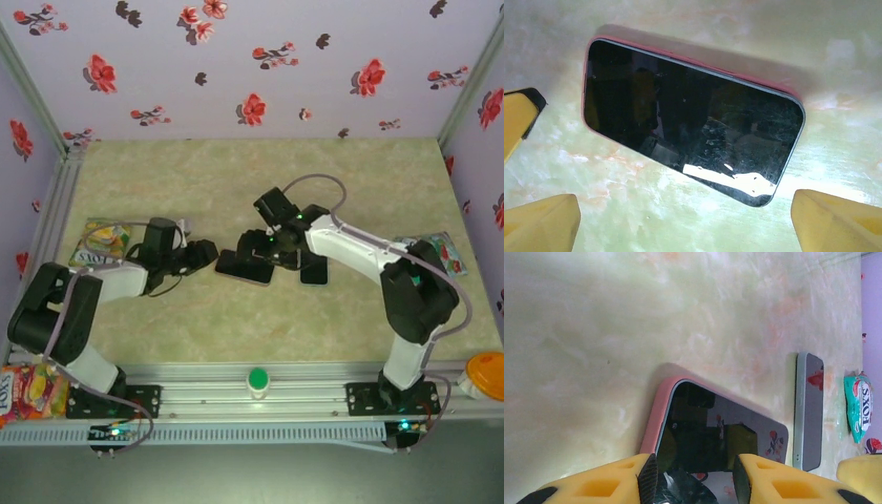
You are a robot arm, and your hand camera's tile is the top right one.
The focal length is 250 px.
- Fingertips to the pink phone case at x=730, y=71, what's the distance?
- 8.8 cm
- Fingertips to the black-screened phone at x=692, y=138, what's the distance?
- 6.9 cm
